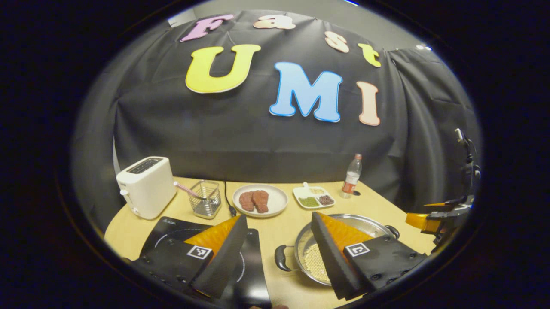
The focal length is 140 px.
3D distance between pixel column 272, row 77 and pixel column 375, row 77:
74 cm
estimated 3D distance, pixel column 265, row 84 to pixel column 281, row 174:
47 cm
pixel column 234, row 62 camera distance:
47 cm
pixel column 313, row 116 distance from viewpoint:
59 cm
